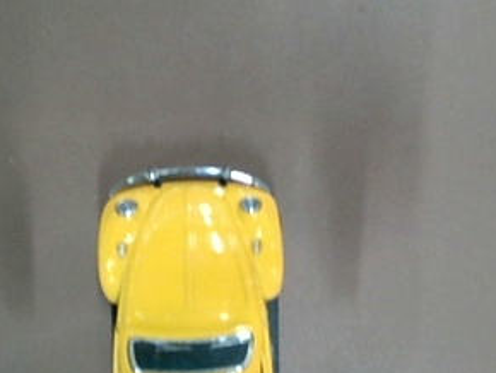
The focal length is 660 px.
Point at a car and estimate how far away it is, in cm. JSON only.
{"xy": [192, 248], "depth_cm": 16.3}
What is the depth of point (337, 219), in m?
0.189
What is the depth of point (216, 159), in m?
0.184
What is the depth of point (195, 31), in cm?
17.7
